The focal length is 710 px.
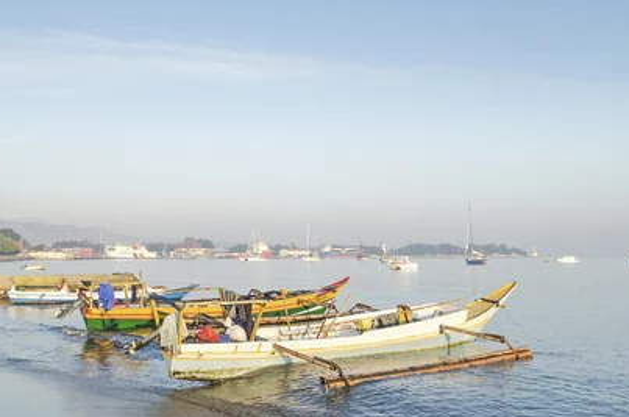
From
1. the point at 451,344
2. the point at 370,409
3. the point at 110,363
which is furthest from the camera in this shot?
the point at 451,344

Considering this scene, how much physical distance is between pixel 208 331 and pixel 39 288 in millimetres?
31255

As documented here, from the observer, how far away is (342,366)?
72.2 ft

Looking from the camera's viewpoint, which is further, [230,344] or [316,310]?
[316,310]

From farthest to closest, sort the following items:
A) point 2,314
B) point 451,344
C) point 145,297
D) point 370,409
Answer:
point 2,314
point 145,297
point 451,344
point 370,409

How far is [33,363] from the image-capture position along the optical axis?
20874mm

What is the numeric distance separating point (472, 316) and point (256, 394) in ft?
43.7

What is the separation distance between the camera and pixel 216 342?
61.6 feet

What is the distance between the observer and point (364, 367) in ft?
71.5

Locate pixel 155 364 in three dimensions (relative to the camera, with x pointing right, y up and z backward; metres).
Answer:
(-5.03, -4.93, -22.32)

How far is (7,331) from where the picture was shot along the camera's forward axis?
96.6ft

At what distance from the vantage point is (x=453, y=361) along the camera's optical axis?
21.9 m

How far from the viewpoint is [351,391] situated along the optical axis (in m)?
18.0

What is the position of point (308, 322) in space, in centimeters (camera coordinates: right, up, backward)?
(-25, -435, -2712)

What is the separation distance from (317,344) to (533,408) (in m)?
6.98

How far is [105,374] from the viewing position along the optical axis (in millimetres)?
19854

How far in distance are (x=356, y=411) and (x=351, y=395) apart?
157cm

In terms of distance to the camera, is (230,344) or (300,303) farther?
(300,303)

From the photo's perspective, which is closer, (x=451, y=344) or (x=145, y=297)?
(x=451, y=344)

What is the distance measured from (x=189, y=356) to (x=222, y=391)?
1194 mm

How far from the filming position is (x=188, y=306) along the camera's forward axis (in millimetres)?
27794

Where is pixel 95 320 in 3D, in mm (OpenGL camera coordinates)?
(-8958, -4612, -28876)

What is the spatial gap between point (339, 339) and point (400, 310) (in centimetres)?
435
